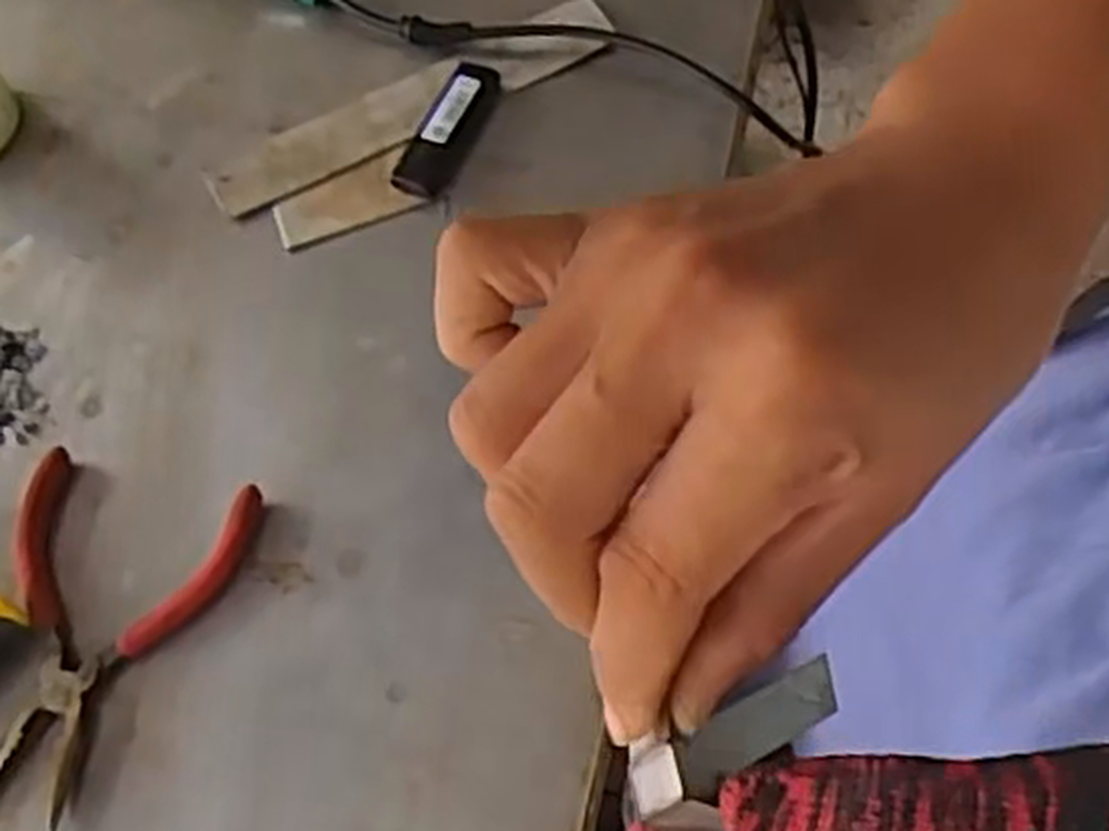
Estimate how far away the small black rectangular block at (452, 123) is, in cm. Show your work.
Edges: (488, 66), (409, 197)
Physical size ≈ 7.5 cm
Size in the image = √((488 - 409)² + (197 - 66)²) = 153 px
Focal length ≈ 1310 px
Distance = focal length · physical size / size in the image = 1310 · 7.5 / 153 = 64.2 cm
